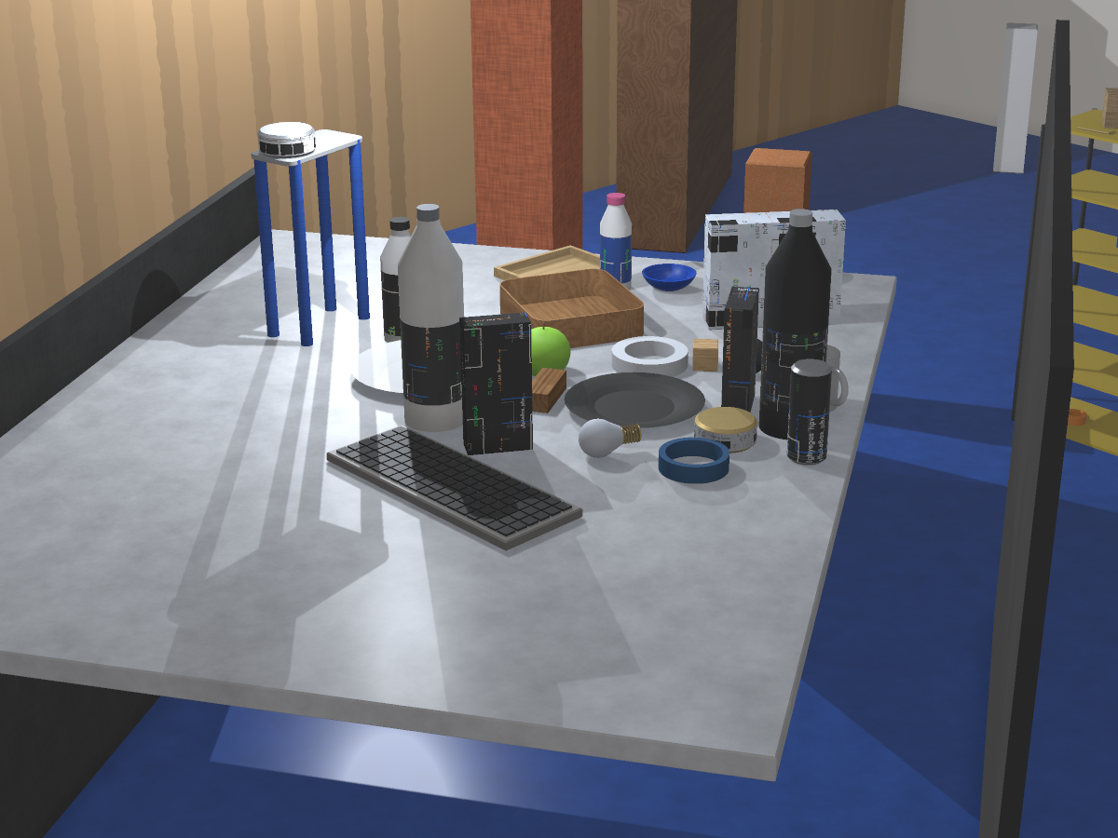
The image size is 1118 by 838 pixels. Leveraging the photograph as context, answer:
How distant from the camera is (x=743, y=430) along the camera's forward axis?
243.1 cm

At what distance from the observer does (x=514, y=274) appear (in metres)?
3.060

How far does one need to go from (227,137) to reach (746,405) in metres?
2.621

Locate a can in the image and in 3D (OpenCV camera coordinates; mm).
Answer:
(728, 427), at (227, 12, 2433)

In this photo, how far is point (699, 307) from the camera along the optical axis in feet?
9.688

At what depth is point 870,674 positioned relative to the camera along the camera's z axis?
10.280 feet

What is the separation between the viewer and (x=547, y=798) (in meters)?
2.813

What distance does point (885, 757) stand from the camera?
9.537 feet

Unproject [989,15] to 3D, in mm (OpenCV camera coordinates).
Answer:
(1506, -1411, 6332)

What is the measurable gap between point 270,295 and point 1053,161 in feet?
4.052

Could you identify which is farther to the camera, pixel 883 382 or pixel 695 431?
pixel 883 382

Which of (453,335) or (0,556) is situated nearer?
(0,556)

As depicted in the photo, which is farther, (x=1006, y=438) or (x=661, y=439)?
(x=1006, y=438)

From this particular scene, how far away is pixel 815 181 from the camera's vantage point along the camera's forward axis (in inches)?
230.12

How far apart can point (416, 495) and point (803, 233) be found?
24.20 inches

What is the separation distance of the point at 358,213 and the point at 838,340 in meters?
0.776

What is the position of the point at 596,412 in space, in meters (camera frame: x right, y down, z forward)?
(0.053, -0.010, 2.560)

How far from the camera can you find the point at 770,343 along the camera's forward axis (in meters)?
2.442
